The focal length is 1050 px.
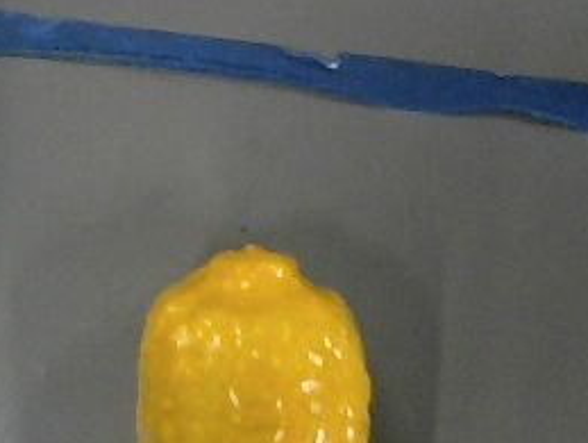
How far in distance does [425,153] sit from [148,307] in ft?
0.21

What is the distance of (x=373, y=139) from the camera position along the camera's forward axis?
8.56 inches

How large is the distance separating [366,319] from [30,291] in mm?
69

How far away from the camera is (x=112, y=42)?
0.21 meters

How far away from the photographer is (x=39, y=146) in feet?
0.68

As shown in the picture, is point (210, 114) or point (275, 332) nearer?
point (275, 332)

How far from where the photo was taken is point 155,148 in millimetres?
211

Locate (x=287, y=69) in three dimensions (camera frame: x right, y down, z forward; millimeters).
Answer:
(-2, -30, 214)

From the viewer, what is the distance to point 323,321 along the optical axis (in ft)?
0.61

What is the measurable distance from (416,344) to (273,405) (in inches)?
1.91

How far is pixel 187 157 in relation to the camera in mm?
212

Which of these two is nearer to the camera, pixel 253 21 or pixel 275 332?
pixel 275 332

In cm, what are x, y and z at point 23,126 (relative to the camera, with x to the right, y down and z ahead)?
(-5.4, -1.9, 20.6)

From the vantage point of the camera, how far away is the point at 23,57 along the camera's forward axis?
206mm

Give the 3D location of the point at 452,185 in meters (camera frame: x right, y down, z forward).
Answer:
(0.032, -0.007, 0.221)

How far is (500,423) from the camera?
22.5 centimetres

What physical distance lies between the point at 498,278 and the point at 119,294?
0.08 metres

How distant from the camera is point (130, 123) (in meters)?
0.21

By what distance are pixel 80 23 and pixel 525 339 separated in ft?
0.37

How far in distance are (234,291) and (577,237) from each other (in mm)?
79
